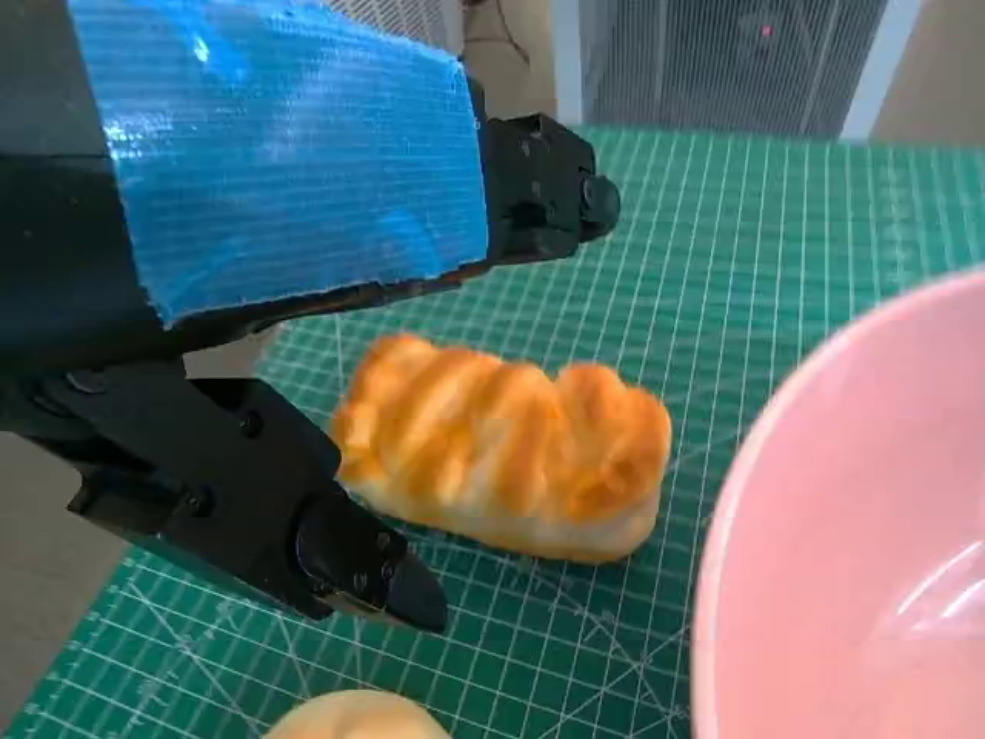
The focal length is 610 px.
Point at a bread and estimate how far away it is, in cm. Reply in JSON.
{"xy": [459, 439], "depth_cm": 18.8}
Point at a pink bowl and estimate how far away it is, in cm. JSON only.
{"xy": [870, 650], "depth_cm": 16.1}
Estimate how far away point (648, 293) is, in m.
0.265
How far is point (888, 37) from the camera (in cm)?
81.0
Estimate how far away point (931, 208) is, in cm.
27.2
